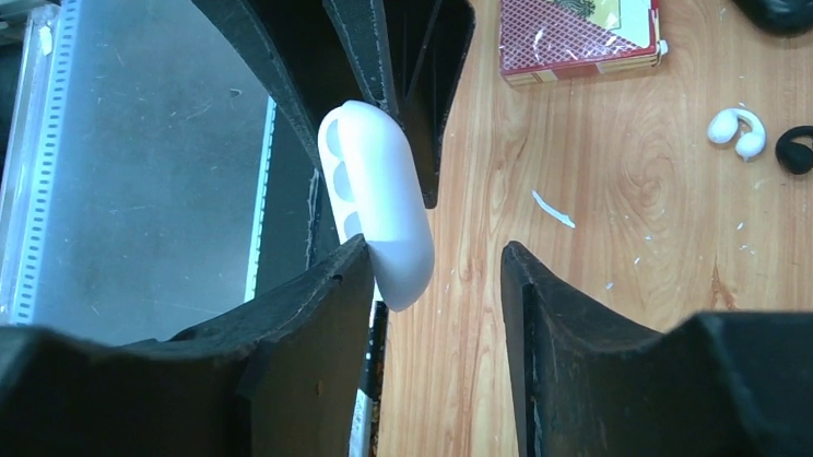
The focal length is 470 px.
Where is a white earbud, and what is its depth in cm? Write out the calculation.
Pixel: (725, 124)
Endpoints: (714, 117), (764, 145)
Apparent size = √((764 − 714)² + (145 − 117)²) = 57 px
Physical size ≈ 2.7 cm
Distance = focal length × physical size / apparent size = 470 × 2.7 / 57 = 22.3 cm
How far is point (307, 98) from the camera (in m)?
0.160
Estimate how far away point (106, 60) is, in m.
0.518
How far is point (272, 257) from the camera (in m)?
0.376
